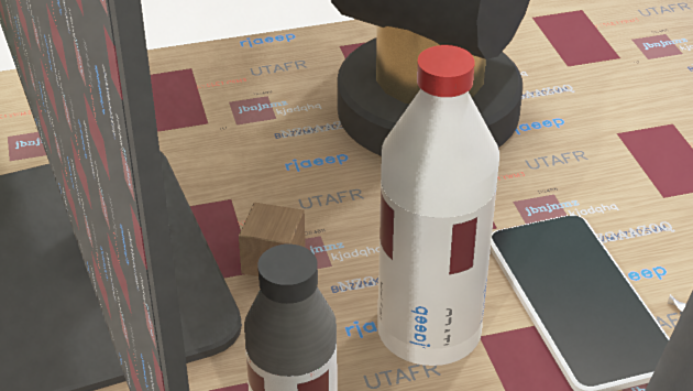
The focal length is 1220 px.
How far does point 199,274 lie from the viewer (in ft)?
2.60

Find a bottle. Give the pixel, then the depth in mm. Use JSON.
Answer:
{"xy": [437, 216], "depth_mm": 668}

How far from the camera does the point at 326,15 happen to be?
8.111ft

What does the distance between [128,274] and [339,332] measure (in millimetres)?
288

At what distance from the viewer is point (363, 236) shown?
0.84m

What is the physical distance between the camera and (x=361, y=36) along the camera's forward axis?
103.0 cm

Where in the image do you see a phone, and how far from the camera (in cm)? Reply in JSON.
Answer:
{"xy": [581, 304], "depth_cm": 77.4}

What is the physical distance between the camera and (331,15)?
247.2cm

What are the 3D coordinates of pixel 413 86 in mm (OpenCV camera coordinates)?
(48, -79, 885)

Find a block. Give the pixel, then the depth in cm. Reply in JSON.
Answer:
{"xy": [268, 232], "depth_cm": 78.7}

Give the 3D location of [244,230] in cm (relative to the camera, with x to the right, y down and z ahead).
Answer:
(-6.6, 2.3, 78.8)

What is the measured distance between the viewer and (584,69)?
99.1 cm

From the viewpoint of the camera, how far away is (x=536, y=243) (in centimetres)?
81.8

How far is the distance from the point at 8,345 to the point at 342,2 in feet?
1.08

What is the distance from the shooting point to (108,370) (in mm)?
729

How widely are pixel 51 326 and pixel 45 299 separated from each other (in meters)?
0.03
